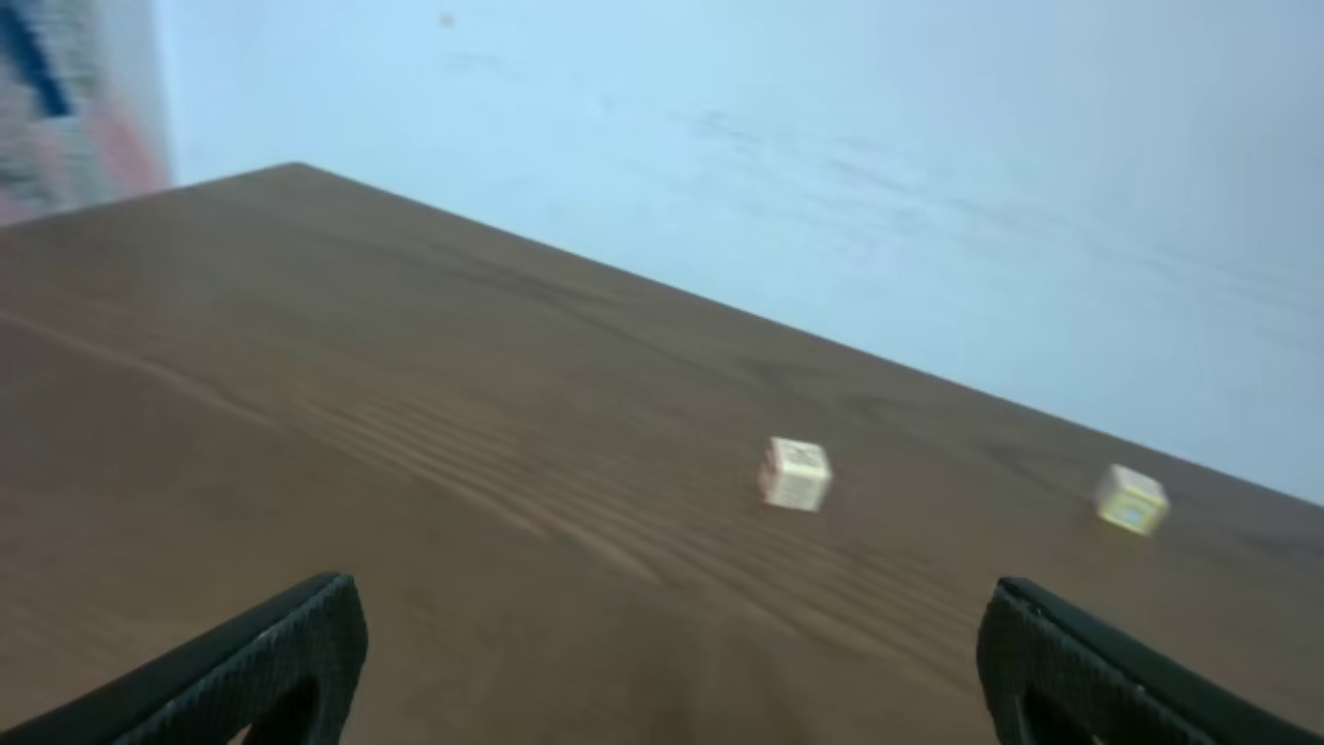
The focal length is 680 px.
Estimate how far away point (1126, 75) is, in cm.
50.4
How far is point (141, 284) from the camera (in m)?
0.447
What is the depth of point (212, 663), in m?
0.069
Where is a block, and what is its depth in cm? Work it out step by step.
Location: (793, 474)
Edges: (760, 469), (831, 481)
Size in the image = √((831 − 760)² + (481 − 469)²) = 72 px
Real size ≈ 4.2 cm
Depth = focal length × real size ÷ size in the image = 680 × 4.2 ÷ 72 = 39.7 cm
